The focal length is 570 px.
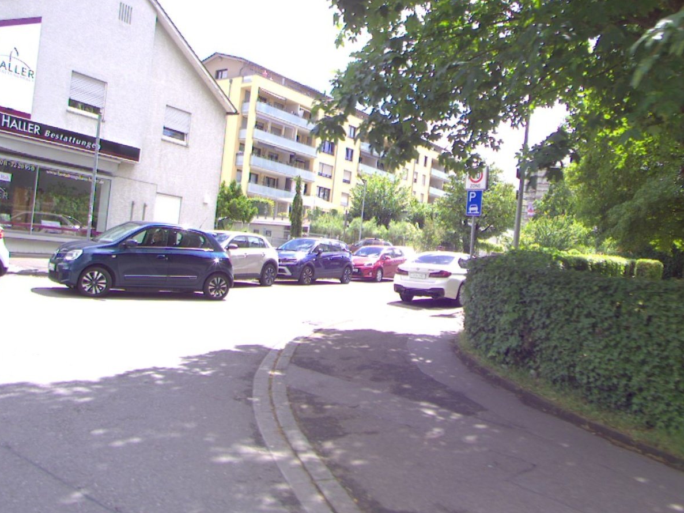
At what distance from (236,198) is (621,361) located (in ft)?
99.8

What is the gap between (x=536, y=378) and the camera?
6.26m

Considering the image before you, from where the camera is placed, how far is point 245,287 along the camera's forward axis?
16833 mm

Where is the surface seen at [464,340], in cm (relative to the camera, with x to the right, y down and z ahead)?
(184, 121, 845)

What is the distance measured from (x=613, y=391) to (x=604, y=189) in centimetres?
1282

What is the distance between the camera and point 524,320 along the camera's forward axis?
6.45 m

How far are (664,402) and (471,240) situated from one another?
37.1 m

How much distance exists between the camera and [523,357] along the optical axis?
6650mm

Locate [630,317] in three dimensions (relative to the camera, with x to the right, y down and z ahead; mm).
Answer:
(2638, 534, 5053)

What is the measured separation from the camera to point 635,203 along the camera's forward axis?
13.1 metres

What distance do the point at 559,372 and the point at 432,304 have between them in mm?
10634

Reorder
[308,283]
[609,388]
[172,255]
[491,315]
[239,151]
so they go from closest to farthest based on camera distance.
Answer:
[609,388] → [491,315] → [172,255] → [308,283] → [239,151]

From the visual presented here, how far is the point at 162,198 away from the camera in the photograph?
21885 mm

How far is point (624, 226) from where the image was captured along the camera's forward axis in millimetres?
13589

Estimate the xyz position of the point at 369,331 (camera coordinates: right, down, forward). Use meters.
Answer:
(0.48, 1.23, 9.64)

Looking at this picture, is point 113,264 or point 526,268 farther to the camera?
point 113,264

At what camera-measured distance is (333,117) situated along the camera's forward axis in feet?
22.2

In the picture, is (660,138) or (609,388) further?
(609,388)

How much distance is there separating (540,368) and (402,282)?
29.6 ft

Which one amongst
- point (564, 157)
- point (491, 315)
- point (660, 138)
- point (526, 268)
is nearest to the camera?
point (660, 138)

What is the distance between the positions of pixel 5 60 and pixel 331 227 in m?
34.1

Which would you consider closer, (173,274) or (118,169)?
(173,274)

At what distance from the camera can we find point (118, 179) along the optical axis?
20.3 metres
